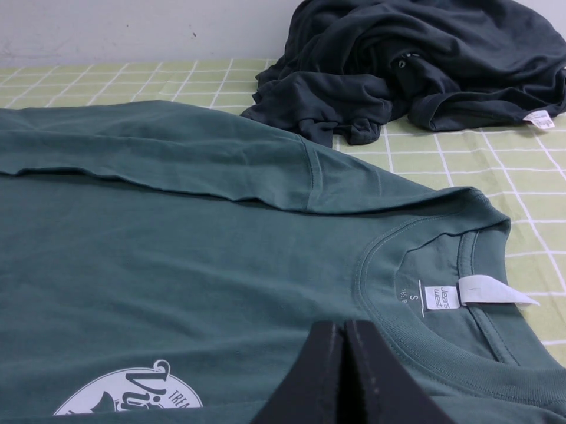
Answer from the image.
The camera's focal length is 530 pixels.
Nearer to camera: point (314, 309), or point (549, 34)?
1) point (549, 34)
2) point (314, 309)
2)
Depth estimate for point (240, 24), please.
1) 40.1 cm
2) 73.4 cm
2)
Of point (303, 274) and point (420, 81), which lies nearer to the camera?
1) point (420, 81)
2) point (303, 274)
2)
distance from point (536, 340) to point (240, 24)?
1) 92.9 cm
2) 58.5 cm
2)
